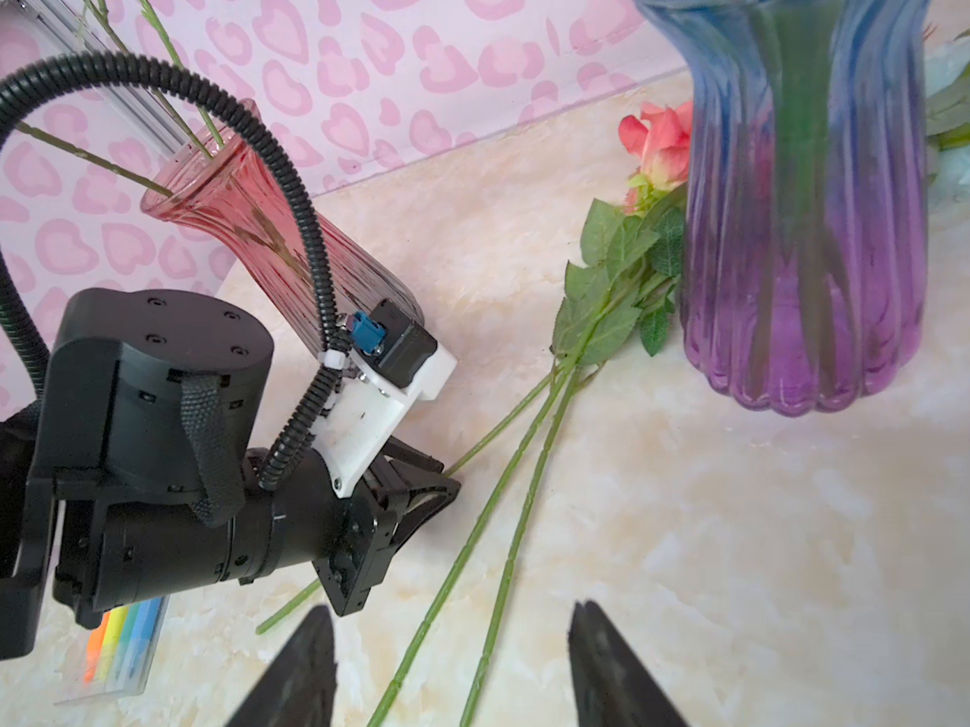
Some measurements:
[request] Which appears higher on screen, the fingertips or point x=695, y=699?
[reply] the fingertips
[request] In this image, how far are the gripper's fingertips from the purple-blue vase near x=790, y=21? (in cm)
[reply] 16.1cm
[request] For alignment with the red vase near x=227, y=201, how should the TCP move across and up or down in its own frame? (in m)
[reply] left: 0.137m and up: 0.039m
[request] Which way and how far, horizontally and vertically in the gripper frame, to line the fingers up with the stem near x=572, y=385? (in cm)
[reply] right: 8.9cm and down: 7.4cm
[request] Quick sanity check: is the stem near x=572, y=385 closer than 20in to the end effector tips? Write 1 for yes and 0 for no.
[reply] 1
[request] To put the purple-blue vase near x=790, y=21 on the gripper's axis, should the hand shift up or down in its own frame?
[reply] up
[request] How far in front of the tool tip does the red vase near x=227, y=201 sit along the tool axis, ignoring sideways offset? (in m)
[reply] 0.248m
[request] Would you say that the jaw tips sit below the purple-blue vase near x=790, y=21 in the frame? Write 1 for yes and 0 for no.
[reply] 1
